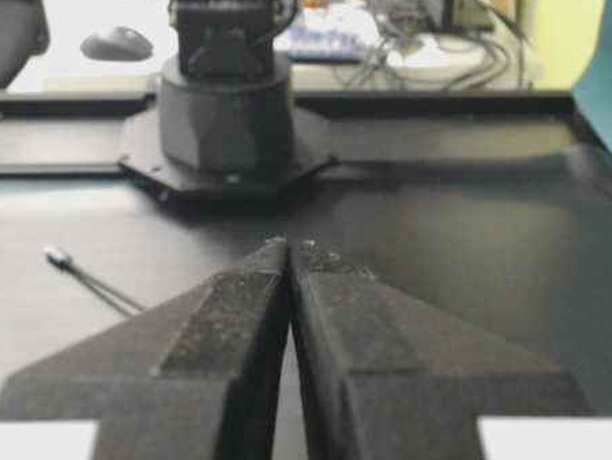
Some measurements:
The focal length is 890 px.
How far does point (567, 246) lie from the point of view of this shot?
73.3 centimeters

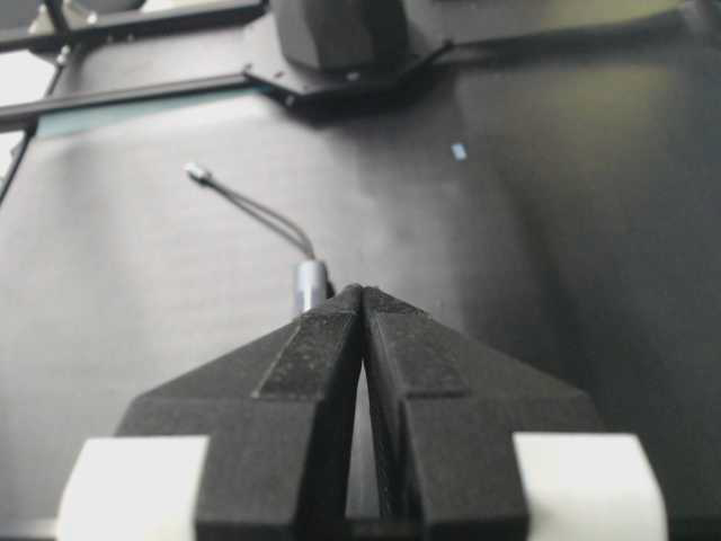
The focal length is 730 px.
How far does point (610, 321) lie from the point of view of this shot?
45.8 centimeters

